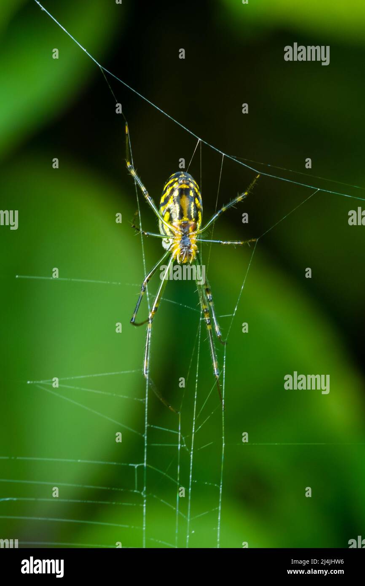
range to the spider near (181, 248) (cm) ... 15
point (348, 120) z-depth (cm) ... 14
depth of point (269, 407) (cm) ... 14
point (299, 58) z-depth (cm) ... 14
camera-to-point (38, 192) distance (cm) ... 14
